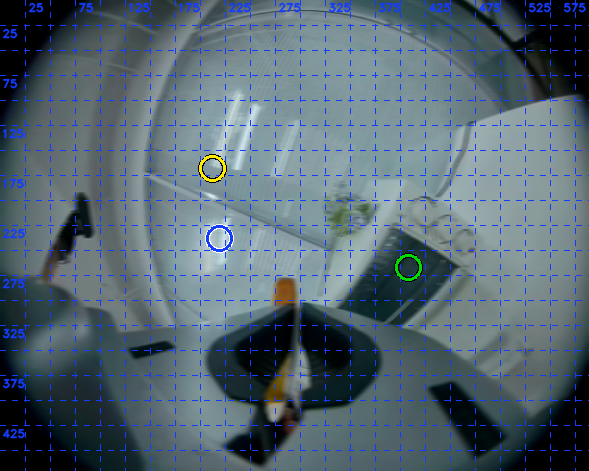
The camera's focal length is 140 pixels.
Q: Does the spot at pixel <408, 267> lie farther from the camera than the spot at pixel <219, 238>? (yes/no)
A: no
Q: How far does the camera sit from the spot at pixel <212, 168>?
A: 57.0cm
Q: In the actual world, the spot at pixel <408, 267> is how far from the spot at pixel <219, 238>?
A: 84.2cm
